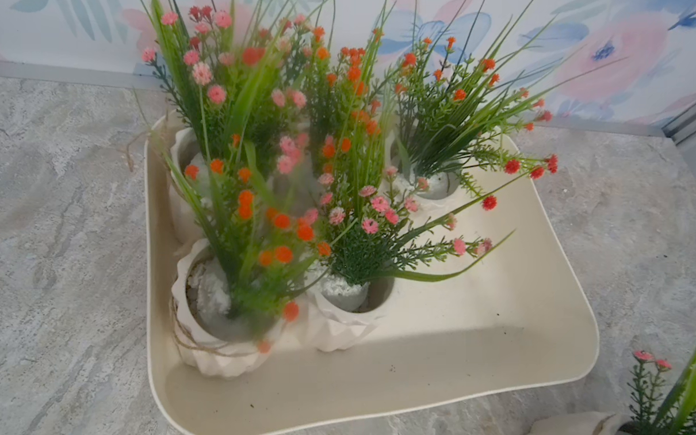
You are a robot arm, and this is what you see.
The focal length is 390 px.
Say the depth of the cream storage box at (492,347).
40.0 cm
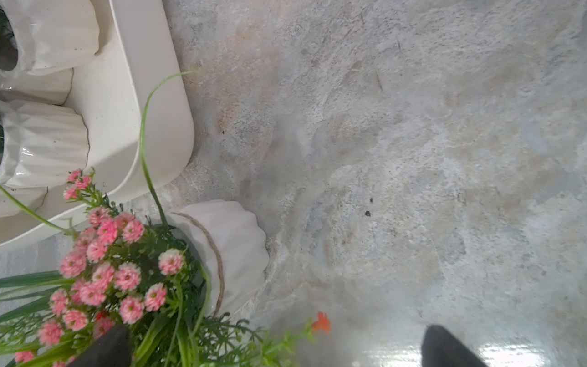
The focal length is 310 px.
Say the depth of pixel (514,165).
21.6 cm
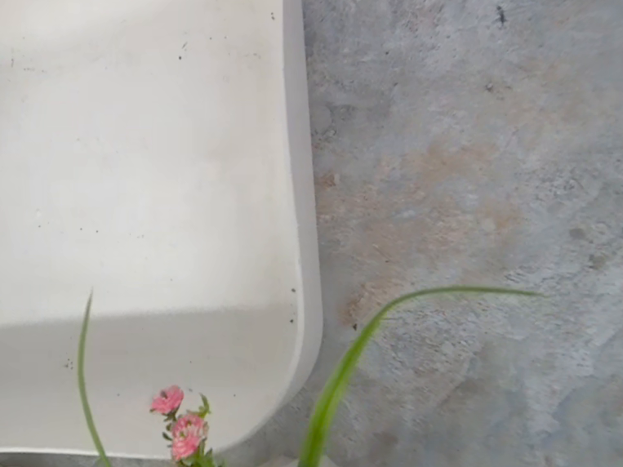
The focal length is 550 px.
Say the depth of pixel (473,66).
28.9 cm
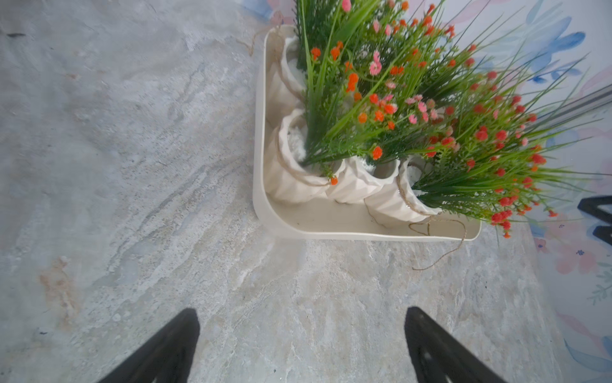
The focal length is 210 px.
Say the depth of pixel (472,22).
39.6 cm
